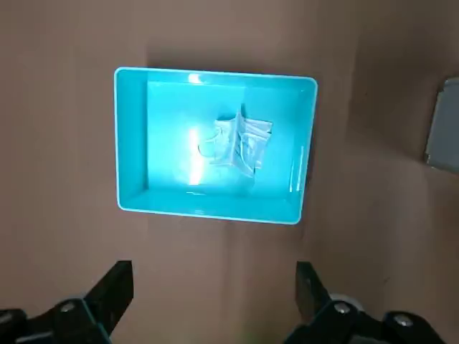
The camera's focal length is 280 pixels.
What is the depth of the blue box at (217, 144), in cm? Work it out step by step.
Physical size ≈ 32.2 cm
Edges: (115, 138), (310, 151)
Size in the image = √((310 - 115)² + (151 - 138)²) = 195 px
Distance = focal length × physical size / size in the image = 280 × 32.2 / 195 = 46.2 cm
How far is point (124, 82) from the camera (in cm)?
46.5
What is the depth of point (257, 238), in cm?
59.4
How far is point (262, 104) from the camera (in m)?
0.533
